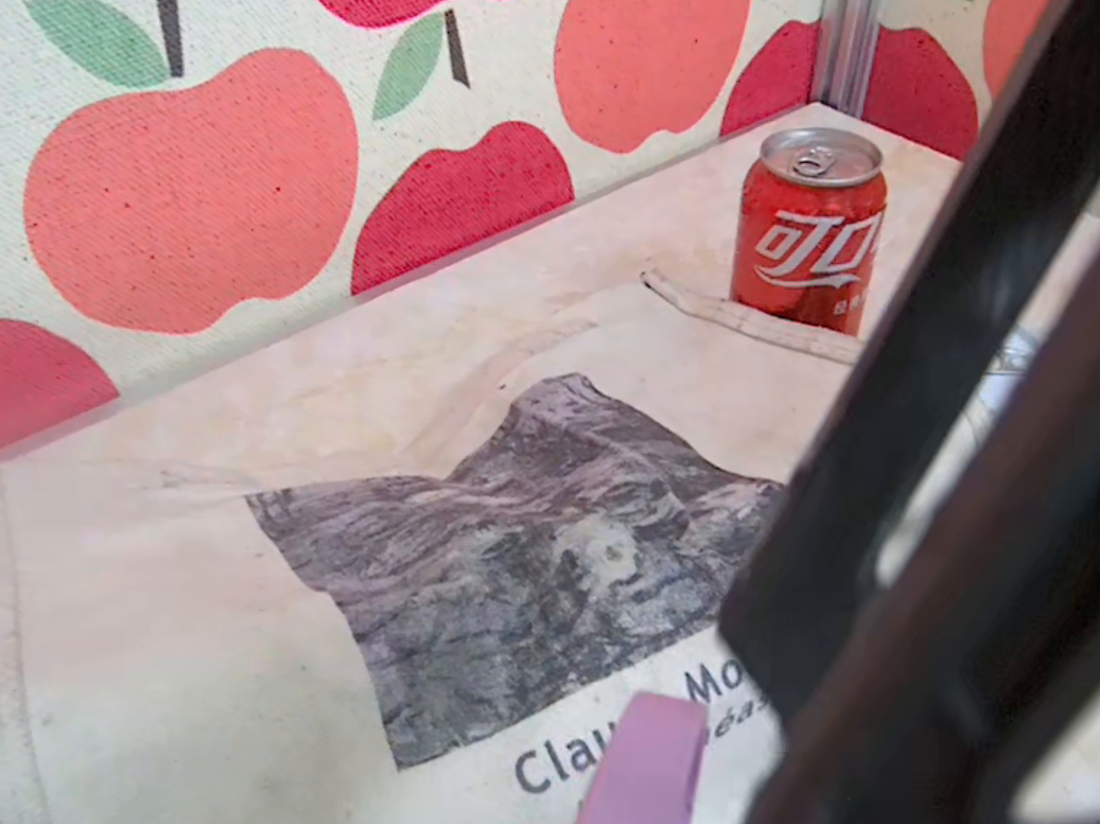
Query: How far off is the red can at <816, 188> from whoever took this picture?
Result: 16.7 inches.
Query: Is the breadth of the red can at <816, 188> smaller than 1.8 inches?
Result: Nope.
